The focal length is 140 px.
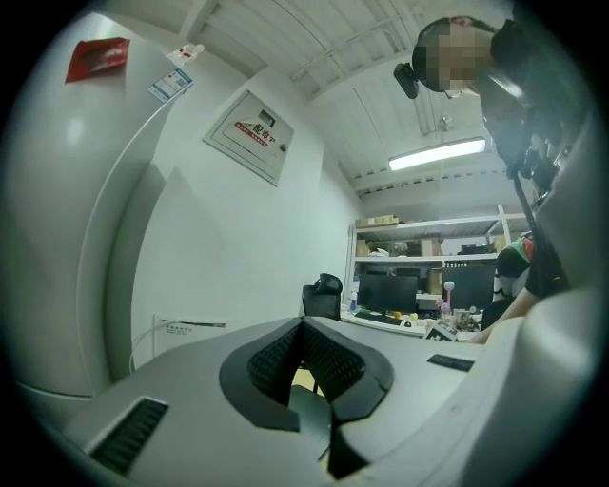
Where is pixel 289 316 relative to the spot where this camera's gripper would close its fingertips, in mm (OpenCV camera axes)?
(-98, 407, 746)

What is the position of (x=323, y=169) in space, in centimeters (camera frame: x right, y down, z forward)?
(23.5, -91.5, 163.8)

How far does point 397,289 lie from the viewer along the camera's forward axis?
1279 mm

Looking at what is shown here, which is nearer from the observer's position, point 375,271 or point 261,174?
point 261,174

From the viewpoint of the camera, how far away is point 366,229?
74.78 inches

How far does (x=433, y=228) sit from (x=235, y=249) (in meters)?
2.149

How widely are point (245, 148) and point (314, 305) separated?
110.2cm

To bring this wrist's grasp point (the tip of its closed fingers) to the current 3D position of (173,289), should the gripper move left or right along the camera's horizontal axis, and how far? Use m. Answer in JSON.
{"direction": "left", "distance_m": 0.504}

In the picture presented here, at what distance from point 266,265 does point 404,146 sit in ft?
7.470

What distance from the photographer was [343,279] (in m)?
1.879

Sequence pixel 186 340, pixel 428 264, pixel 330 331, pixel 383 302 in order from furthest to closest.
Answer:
1. pixel 428 264
2. pixel 383 302
3. pixel 186 340
4. pixel 330 331

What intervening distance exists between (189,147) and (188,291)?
611 millimetres

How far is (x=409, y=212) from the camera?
2.299 m

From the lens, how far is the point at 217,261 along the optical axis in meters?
0.564

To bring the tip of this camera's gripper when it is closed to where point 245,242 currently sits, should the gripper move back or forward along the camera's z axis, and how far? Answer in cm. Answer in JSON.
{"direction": "forward", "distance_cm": 56.1}

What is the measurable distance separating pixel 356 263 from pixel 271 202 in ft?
5.223

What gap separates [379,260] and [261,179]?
168.7 centimetres

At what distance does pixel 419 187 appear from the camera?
207.2 cm

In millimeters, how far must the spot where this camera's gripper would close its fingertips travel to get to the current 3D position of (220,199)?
657

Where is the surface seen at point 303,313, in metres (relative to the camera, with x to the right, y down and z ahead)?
(-0.006, 0.490, 0.955)

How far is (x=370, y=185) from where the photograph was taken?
2199 millimetres

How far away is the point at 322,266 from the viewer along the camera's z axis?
1507 millimetres

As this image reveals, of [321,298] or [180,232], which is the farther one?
[321,298]

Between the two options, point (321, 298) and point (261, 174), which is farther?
point (321, 298)

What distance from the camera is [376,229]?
1.819m

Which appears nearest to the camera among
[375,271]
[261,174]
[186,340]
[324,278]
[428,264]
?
[186,340]

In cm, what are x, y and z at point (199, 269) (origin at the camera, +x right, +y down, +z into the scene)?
(-42.5, 10.4, 50.5)
